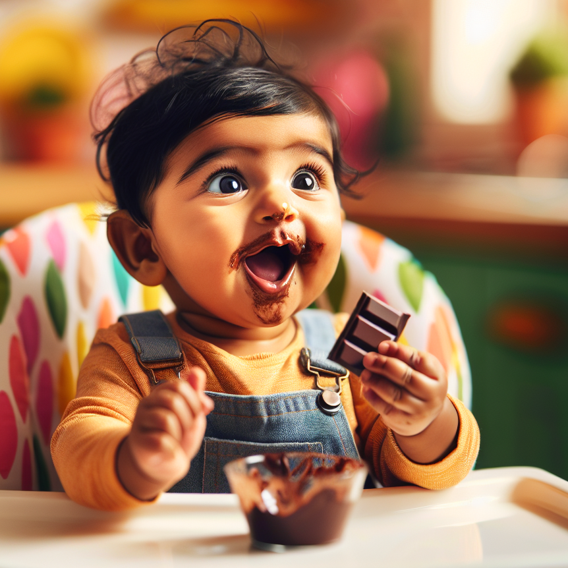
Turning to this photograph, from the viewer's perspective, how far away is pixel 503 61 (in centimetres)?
200

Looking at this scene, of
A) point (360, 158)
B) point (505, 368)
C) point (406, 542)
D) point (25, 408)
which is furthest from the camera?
point (360, 158)

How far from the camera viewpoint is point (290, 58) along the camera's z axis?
3.62 feet

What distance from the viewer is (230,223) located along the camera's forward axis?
63 centimetres

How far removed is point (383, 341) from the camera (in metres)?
0.59

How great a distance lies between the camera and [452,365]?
0.84m

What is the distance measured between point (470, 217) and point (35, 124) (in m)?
1.14

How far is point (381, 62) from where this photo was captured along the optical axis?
202 centimetres

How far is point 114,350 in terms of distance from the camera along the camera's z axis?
675mm

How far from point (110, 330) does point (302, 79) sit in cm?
30

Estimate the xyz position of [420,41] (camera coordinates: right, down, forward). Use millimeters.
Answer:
(340, -606, 2053)

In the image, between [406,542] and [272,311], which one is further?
[272,311]

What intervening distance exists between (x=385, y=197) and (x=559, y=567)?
1.11m

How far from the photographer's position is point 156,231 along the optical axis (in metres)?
0.69

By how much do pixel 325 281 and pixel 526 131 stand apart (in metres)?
1.16

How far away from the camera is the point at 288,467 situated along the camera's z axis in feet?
1.73

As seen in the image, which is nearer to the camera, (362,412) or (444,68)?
(362,412)

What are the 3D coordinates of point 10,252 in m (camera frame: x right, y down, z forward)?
(-0.27, -0.03, 0.81)

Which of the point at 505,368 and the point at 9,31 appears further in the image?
the point at 9,31

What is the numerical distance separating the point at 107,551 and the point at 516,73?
1.45 metres

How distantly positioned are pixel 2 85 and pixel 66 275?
1352 mm

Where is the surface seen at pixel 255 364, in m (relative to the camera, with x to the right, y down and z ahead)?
(-0.02, 0.07, 0.69)

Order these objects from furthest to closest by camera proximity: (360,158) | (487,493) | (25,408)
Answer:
(360,158), (25,408), (487,493)
